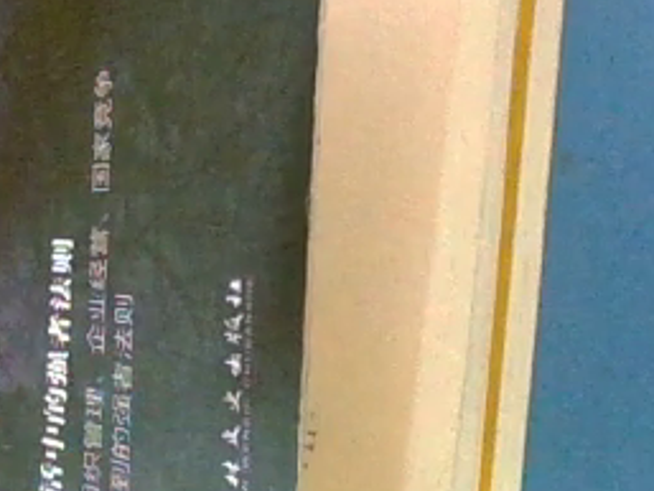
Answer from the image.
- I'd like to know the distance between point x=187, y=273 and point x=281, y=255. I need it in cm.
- 1.3 centimetres
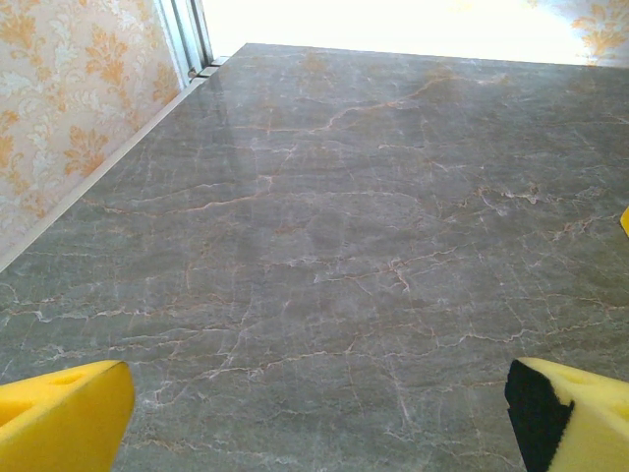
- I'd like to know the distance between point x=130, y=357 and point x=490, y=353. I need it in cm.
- 16.9 centimetres
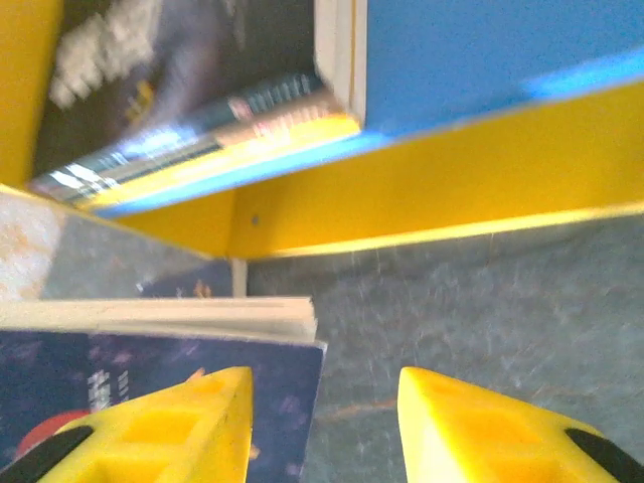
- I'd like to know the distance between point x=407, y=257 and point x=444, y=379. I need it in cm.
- 21.2 centimetres
